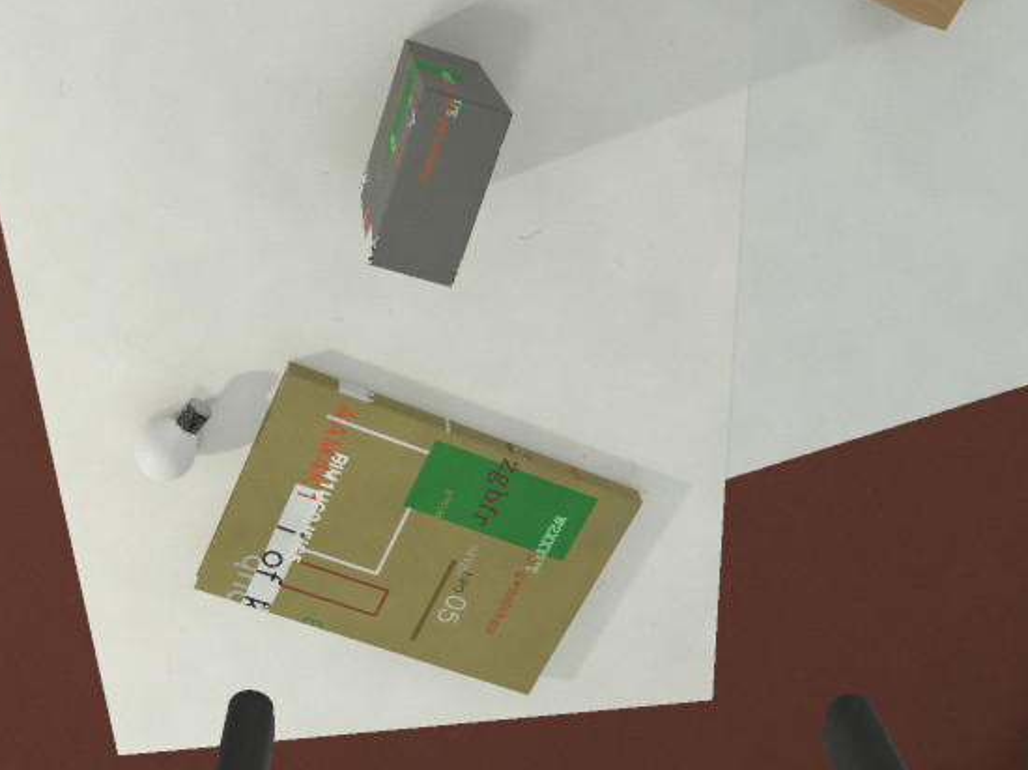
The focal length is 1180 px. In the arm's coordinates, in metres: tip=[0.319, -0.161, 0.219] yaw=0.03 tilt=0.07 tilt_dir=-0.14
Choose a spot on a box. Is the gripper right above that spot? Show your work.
Box: at (430, 163)
Spot straight below the gripper: (415, 191)
Offset right in the image ≈ 0.005 m
Offset up in the image ≈ 0.009 m
Image right, in the arm's axes = (cos(yaw), sin(yaw)) = (cos(0.03), sin(0.03)) = (1.000, 0.030)
Image up, in the arm's axes = (-sin(yaw), cos(yaw)) = (-0.030, 1.000)
Move = offset right × image right + offset up × image up = 0.005 × (1.000, 0.030) + 0.009 × (-0.030, 1.000) = (0.005, 0.009) m
Goal = tip + move = (0.319, -0.161) + (0.005, 0.009) = (0.324, -0.152) m
Length of the move = √(0.005² + 0.009²) = 0.010 m
Lined up (within 0.02 m)? 0.010 < 0.02, so yes
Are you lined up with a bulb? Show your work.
Bulb: at (172, 442)
Spot straight below the gripper: (415, 191)
Offset right in the image ≈ -0.099 m
Offset up in the image ≈ -0.130 m
Image right, in the arm's axes = (cos(yaw), sin(yaw)) = (cos(0.03), sin(0.03)) = (1.000, 0.030)
Image up, in the arm's axes = (-sin(yaw), cos(yaw)) = (-0.030, 1.000)
Move = offset right × image right + offset up × image up = -0.099 × (1.000, 0.030) + (-0.130) × (-0.030, 1.000) = (-0.095, -0.133) m
Goal = tip + move = (0.319, -0.161) + (-0.095, -0.133) = (0.224, -0.294) m
Length of the move = √((-0.095)² + (-0.133)²) = 0.163 m
Lined up (within 0.02 m)? 0.163 ≥ 0.02, so no
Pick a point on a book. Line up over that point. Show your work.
Book: at (412, 531)
Spot straight below the gripper: (415, 191)
Offset right in the image ≈ 0.004 m
Offset up in the image ≈ -0.186 m
Image right, in the arm's axes = (cos(yaw), sin(yaw)) = (cos(0.03), sin(0.03)) = (1.000, 0.030)
Image up, in the arm's axes = (-sin(yaw), cos(yaw)) = (-0.030, 1.000)
Move = offset right × image right + offset up × image up = 0.004 × (1.000, 0.030) + (-0.186) × (-0.030, 1.000) = (0.010, -0.186) m
Goal = tip + move = (0.319, -0.161) + (0.010, -0.186) = (0.329, -0.347) m
Length of the move = √(0.010² + (-0.186)²) = 0.186 m
Lined up before the move (within 0.02 m)? 0.186 ≥ 0.02, so no
